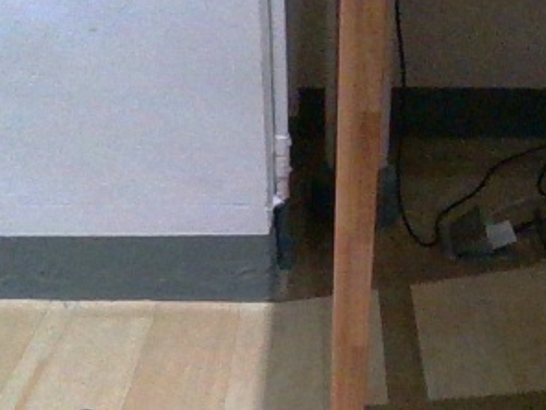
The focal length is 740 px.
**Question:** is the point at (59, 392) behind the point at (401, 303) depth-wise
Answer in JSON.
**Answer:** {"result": false}

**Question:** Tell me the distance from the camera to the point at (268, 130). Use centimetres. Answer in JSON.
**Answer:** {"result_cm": 94.2}

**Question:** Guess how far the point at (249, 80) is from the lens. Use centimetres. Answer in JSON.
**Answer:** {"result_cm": 91.8}

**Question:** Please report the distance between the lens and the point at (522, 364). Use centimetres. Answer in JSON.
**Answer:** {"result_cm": 92.3}

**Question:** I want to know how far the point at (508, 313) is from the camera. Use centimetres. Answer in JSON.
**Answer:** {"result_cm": 102.5}

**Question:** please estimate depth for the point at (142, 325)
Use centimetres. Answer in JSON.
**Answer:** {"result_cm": 102.0}

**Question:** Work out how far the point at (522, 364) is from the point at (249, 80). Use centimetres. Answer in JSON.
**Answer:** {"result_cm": 50.1}

